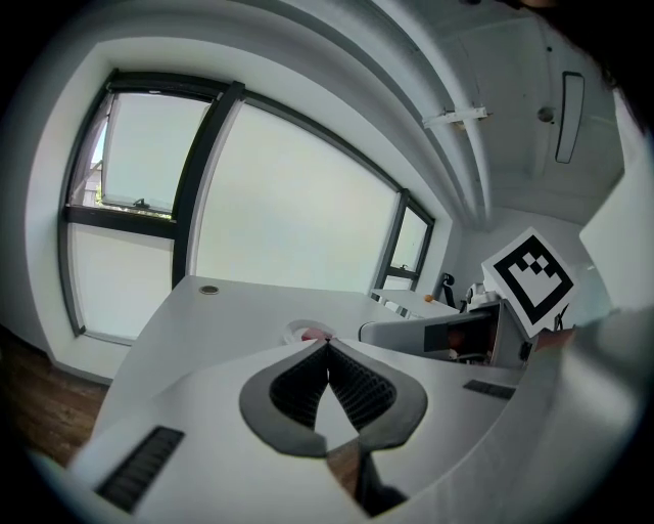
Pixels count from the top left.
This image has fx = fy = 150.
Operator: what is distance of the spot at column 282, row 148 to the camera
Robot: 86.2 cm, roughly.
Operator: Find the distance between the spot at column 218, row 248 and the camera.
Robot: About 81.9 cm from the camera.
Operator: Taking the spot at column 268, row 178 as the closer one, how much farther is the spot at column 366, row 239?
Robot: The spot at column 366, row 239 sits 56.6 cm further back.
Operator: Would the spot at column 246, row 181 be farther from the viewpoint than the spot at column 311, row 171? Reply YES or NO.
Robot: NO
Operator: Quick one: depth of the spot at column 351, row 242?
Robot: About 134.6 cm.
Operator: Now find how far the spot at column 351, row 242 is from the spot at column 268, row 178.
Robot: That's roughly 82.9 cm.
